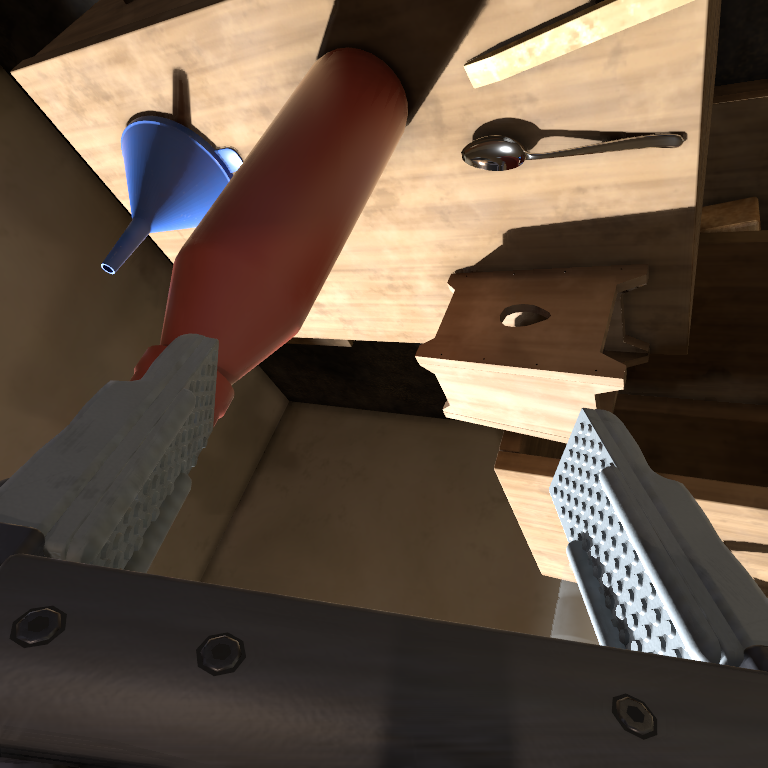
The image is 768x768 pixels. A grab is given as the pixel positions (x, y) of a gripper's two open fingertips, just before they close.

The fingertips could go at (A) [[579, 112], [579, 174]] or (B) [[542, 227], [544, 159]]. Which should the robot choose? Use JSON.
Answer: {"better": "A", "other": "misses"}

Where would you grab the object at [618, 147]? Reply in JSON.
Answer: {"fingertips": [[547, 127], [547, 164]]}

